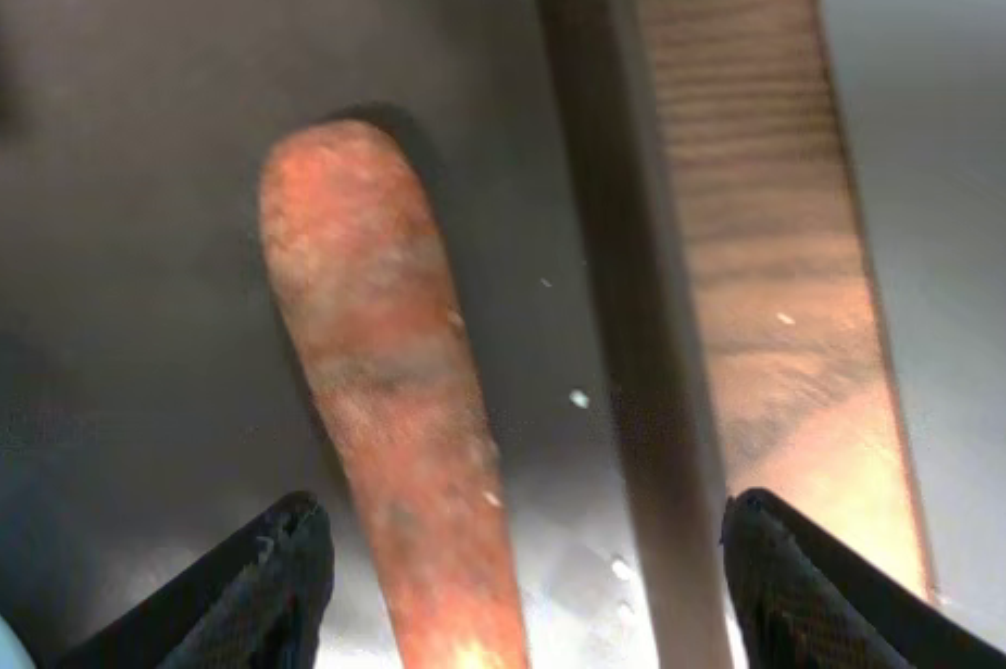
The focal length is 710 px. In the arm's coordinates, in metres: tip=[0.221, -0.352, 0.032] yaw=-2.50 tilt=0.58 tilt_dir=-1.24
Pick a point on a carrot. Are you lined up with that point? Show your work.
Carrot: pixel (350, 235)
Where the gripper would land: (496, 502)
Gap right in the picture: about -0.023 m
Gap up in the picture: about 0.041 m
Picture right, in the arm's axes = (cos(yaw), sin(yaw)) = (cos(-2.50), sin(-2.50)) = (-0.801, -0.598)
Picture up, in the arm's axes = (-sin(yaw), cos(yaw)) = (0.598, -0.801)
Move = gap right * picture right + gap up * picture up = -0.023 * (-0.801, -0.598) + 0.041 * (0.598, -0.801) = (0.043, -0.019) m
New position = tip + move = (0.221, -0.352) + (0.043, -0.019) = (0.264, -0.371) m
Length of the move = sqrt(0.043^2 + (-0.019)^2) = 0.047 m
Lined up (within 0.02 m)? 0.047 >= 0.02, so no
